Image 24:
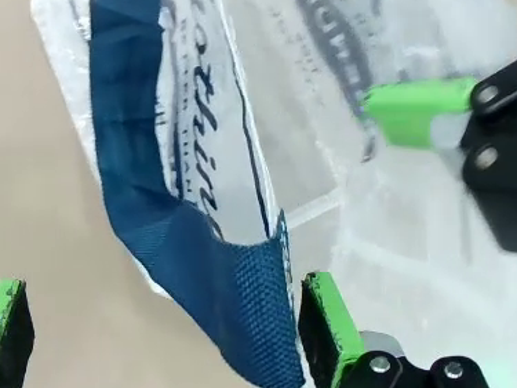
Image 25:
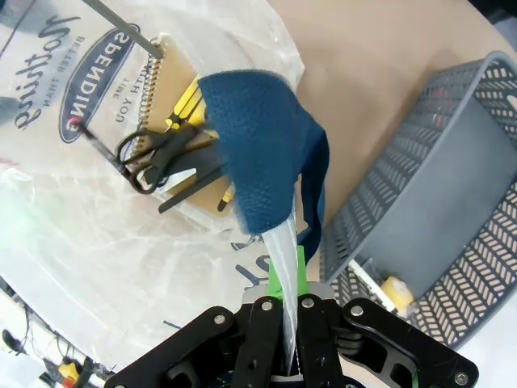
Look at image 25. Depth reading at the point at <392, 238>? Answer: 36.4 cm
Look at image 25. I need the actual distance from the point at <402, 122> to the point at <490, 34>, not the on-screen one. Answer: 20.9 cm
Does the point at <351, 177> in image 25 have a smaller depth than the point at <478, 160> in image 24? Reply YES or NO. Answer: NO
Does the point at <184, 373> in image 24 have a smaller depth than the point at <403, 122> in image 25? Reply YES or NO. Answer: NO
